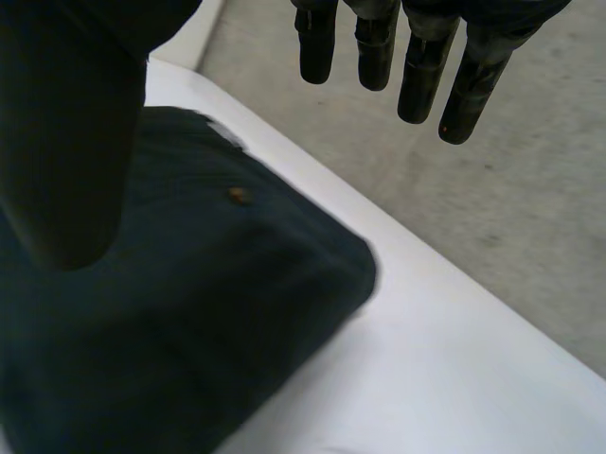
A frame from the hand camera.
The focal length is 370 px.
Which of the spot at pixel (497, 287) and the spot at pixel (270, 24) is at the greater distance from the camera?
Between the spot at pixel (497, 287) and the spot at pixel (270, 24), the more distant from the lens is the spot at pixel (270, 24).

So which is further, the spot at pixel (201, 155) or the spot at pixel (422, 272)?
Of the spot at pixel (201, 155) and the spot at pixel (422, 272), the one farther from the camera is the spot at pixel (422, 272).

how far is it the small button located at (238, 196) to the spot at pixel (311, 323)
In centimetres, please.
distance from the small button located at (238, 196) to the spot at pixel (311, 323) is roughly 10.1 centimeters

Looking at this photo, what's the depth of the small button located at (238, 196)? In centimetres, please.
From the viewpoint of this photo, the small button located at (238, 196) is 25.8 centimeters away.

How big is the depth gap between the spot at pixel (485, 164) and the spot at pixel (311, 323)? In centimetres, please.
Along the depth axis, the spot at pixel (485, 164) lies beyond the spot at pixel (311, 323) by 40.6 centimeters.

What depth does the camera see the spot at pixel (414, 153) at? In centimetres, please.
The camera sees the spot at pixel (414, 153) at a depth of 68.1 centimeters.

